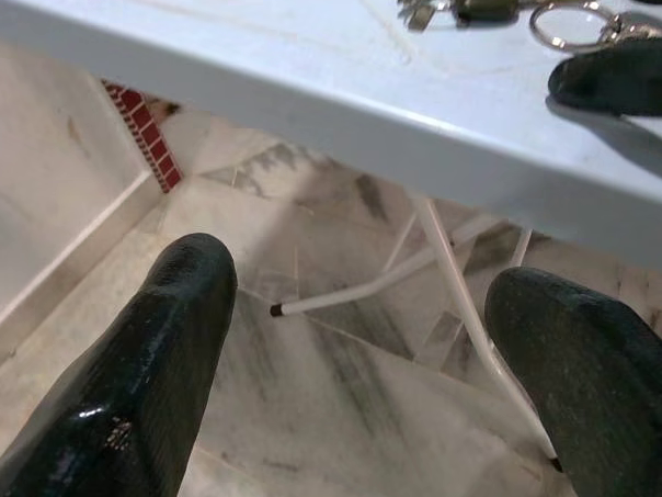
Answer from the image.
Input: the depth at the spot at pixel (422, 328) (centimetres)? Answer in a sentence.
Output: Seen from the camera, the spot at pixel (422, 328) lies at a depth of 89.3 cm.
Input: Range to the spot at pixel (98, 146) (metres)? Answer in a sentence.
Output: From where the picture was taken, the spot at pixel (98, 146) is about 0.917 m away.
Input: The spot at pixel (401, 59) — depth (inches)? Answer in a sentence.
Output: The camera is separated from the spot at pixel (401, 59) by 8.1 in.
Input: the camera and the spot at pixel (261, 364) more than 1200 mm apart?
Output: No.
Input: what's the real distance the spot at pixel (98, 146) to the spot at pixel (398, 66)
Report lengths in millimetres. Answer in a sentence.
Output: Going straight from the spot at pixel (98, 146) to the spot at pixel (398, 66) covers 882 mm.
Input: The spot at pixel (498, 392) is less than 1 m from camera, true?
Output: Yes.
